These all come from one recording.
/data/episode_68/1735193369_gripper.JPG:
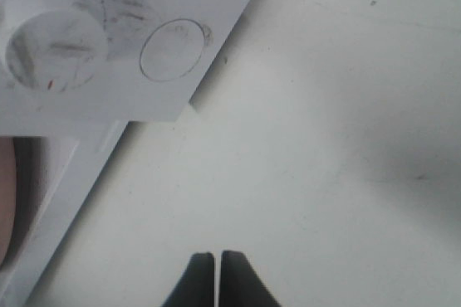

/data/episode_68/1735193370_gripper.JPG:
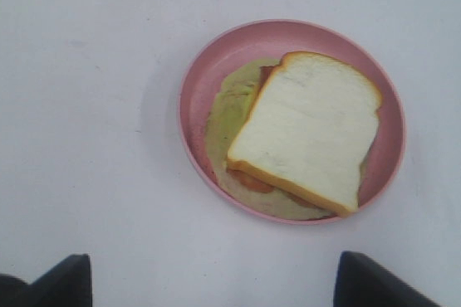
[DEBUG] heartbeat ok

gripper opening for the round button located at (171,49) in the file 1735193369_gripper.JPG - 35 mm.
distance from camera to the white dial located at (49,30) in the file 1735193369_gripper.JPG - 138 mm.
